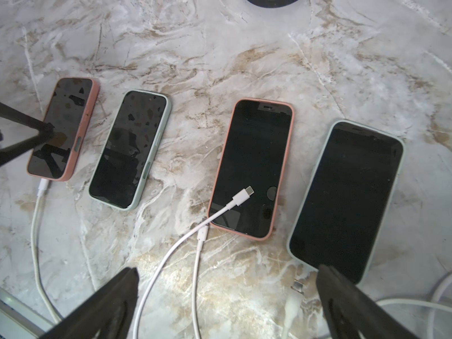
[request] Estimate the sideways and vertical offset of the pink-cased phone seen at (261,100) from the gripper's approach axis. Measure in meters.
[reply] 0.04 meters right, 0.05 meters up.
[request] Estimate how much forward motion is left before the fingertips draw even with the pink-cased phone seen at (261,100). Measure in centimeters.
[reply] Approx. 18 centimeters.
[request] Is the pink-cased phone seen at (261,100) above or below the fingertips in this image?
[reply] Above.
